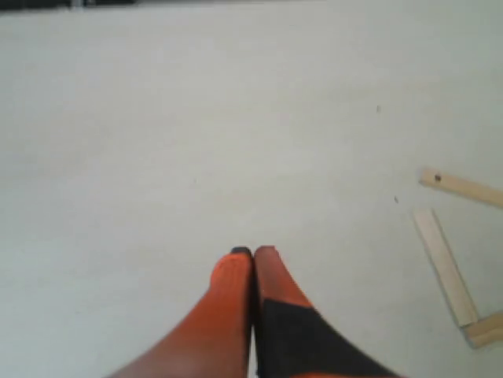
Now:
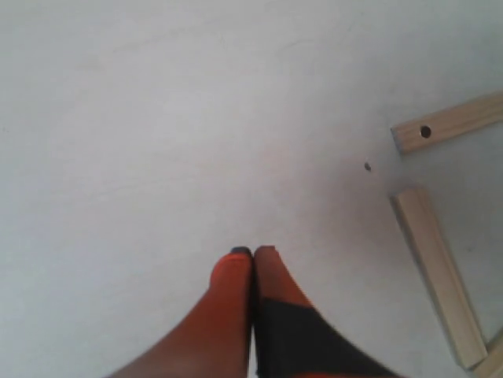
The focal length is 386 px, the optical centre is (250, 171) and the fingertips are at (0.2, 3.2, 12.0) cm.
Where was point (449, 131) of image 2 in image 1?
[454, 187]
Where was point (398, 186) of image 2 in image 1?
[417, 207]
